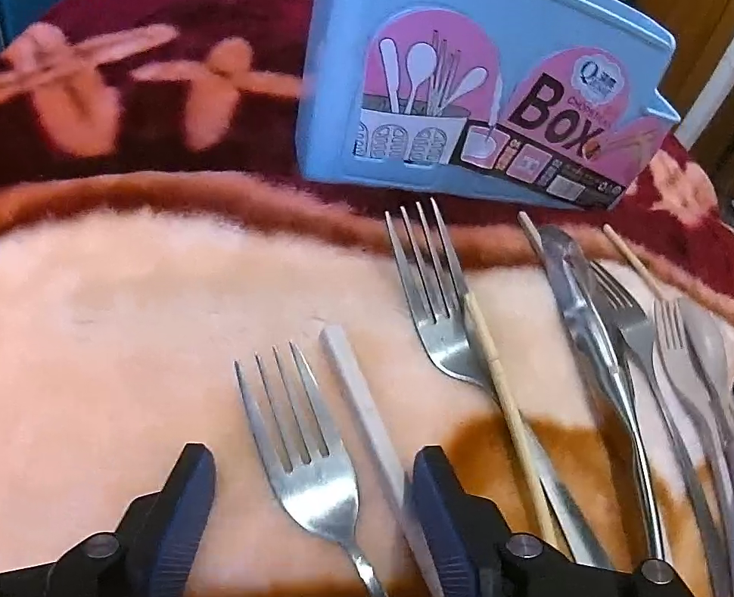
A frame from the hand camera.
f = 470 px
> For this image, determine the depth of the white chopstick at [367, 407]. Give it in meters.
0.136
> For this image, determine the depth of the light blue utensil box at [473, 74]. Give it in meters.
0.159
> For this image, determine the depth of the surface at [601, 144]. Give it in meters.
0.198
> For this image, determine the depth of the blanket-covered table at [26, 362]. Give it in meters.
0.116
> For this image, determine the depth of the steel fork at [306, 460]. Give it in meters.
0.124
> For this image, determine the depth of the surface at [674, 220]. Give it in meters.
0.257
